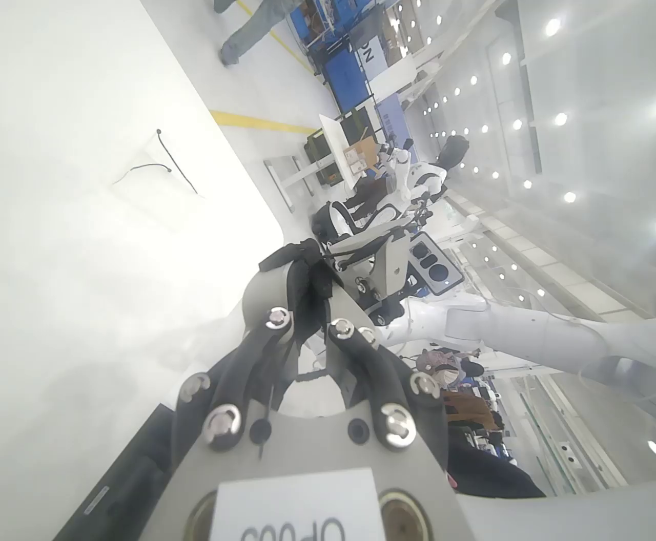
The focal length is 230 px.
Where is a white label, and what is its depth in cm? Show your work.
Location: (331, 506)
Edges: (216, 504), (378, 504)
Apparent size = 378 - 216 = 162 px
Real size: about 3.3 cm
Distance from the camera = focal length * real size / apparent size = 230 * 3.3 / 162 = 4.7 cm
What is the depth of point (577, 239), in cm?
429.9
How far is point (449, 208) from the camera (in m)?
5.707
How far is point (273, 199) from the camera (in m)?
1.928
